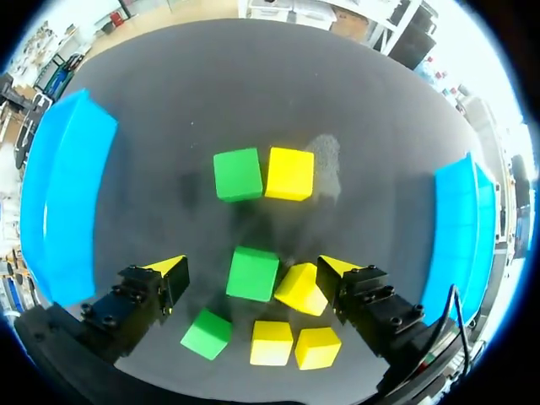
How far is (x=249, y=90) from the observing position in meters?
0.151

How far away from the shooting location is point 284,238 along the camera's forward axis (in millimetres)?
133

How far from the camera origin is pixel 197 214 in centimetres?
13.6

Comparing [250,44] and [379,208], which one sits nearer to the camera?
[379,208]

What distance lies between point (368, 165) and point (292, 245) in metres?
0.099

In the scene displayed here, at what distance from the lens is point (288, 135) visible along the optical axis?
0.144 meters

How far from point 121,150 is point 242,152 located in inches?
5.75

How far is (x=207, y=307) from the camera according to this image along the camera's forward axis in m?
0.125

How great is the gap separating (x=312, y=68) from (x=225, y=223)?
0.186 metres

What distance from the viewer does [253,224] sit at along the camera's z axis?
5.30 inches

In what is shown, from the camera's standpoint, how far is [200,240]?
133mm

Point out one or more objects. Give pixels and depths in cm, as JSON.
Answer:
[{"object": "tilted yellow cube", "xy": [300, 289], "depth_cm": 10.2}]

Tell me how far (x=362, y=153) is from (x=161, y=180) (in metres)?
0.183

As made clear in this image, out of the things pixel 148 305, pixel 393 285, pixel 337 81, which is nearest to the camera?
pixel 148 305

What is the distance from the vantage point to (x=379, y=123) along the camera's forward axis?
146 mm

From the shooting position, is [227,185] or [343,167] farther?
[343,167]

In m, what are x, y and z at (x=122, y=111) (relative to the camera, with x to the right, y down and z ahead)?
(-0.169, -0.105, 0.154)

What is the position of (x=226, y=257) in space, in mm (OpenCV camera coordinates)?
(-25, 47, 131)
